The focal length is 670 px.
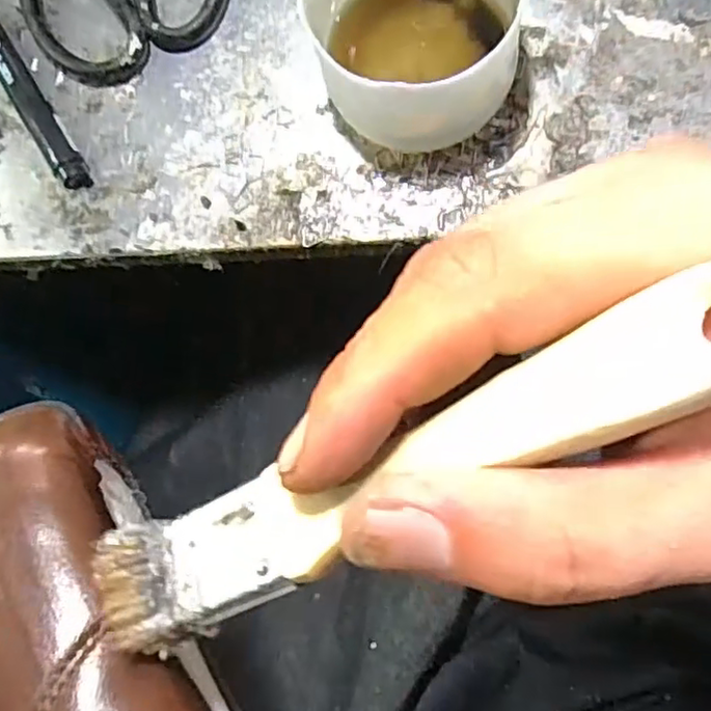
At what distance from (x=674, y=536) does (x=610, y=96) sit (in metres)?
0.268

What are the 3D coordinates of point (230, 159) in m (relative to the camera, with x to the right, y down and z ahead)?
(-0.061, -0.097, 0.335)

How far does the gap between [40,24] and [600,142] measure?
0.942ft

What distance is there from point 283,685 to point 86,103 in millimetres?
369

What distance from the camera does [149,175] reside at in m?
0.341

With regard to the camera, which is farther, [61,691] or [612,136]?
[612,136]

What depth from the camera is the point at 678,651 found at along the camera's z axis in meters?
0.350

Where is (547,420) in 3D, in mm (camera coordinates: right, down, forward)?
(30, 10, 103)

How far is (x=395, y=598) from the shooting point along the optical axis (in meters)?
0.396

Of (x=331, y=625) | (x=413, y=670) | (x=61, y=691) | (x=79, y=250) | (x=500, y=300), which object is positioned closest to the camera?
(x=500, y=300)

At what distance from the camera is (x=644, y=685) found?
34.8 centimetres

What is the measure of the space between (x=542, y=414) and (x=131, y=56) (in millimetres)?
314

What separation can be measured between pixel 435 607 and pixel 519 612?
5.2 centimetres

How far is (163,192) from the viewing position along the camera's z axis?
0.340 m

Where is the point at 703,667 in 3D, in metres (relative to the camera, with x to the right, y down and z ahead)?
(0.184, 0.166, 0.343)

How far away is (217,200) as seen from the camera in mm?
335

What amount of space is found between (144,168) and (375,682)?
309 mm

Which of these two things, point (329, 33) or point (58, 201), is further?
point (58, 201)

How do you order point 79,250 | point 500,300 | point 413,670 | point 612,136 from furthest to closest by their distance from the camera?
point 413,670, point 79,250, point 612,136, point 500,300

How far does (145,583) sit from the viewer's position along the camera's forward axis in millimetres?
140

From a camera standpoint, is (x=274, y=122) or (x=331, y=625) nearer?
(x=274, y=122)

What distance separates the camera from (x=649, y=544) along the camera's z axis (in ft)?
0.330

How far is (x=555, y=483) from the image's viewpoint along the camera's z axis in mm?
102
